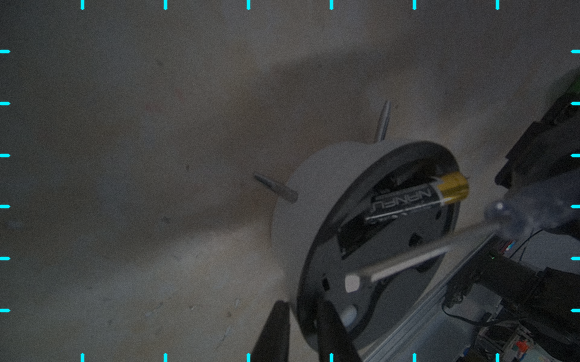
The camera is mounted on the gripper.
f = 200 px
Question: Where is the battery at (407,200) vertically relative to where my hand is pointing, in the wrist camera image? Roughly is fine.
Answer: 0.04 metres up

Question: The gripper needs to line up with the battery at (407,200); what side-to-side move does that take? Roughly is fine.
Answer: 0.05 metres right

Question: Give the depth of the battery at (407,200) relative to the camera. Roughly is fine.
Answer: 0.09 metres

